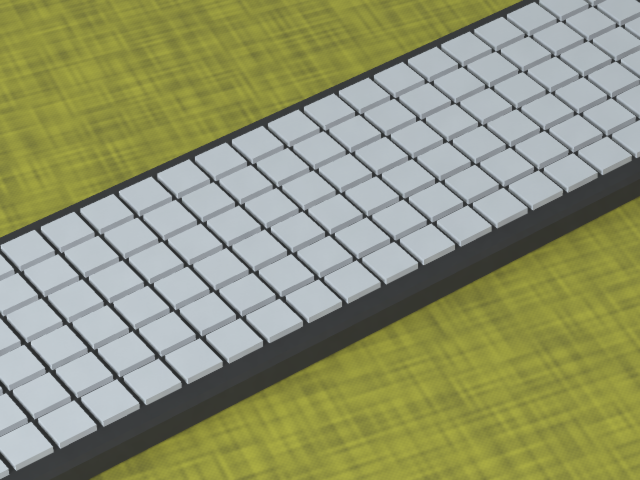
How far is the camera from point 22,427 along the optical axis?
88.0 centimetres

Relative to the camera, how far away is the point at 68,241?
0.959 meters

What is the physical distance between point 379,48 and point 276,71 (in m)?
0.050

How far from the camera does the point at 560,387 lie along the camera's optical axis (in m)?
0.914

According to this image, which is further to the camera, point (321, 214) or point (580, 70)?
point (580, 70)

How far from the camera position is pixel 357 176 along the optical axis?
0.987 metres

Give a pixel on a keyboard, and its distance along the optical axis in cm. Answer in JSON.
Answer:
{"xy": [310, 231], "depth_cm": 96.1}

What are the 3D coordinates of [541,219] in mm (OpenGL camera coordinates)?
(92, 8, -968)

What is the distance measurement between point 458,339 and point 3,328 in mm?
180

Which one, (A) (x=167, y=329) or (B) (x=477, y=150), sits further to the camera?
(B) (x=477, y=150)

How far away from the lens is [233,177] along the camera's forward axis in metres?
0.988

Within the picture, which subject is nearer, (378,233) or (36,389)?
(36,389)

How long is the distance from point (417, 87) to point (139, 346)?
20.1cm

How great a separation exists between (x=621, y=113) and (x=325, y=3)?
169 mm

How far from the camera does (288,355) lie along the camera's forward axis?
2.994 ft

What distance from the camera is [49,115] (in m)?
1.050

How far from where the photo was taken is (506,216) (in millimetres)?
965

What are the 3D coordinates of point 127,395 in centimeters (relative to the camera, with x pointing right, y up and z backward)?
(-7.3, -5.9, -89.1)
